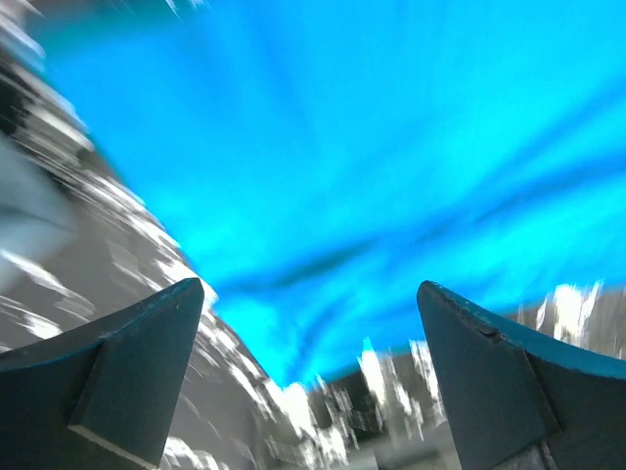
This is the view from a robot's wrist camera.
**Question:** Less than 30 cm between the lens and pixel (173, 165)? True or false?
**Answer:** true

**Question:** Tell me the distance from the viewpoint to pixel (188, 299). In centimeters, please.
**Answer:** 13.3

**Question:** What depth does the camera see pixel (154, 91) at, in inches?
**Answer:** 8.1

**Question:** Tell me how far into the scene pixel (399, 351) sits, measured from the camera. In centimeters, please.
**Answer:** 34.5

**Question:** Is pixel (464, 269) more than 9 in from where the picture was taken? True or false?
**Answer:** true

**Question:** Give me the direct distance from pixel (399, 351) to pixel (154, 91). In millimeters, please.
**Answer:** 282

